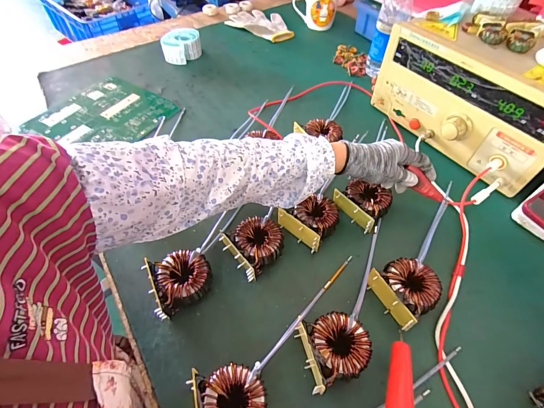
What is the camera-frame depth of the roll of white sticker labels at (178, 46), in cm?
76.6
